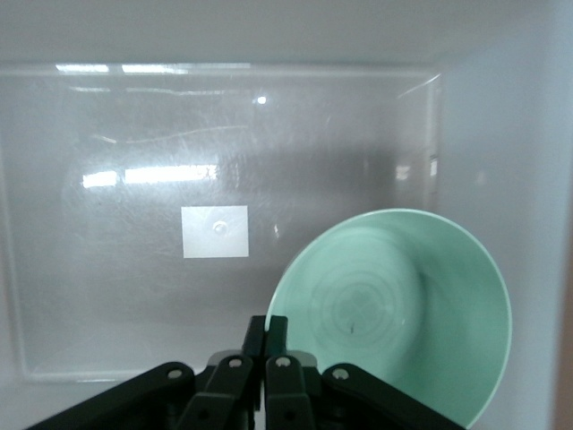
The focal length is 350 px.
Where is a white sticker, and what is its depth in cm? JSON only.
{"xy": [216, 230], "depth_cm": 23.4}
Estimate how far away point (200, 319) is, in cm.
24.1
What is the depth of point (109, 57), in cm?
21.4
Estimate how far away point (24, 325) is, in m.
0.236
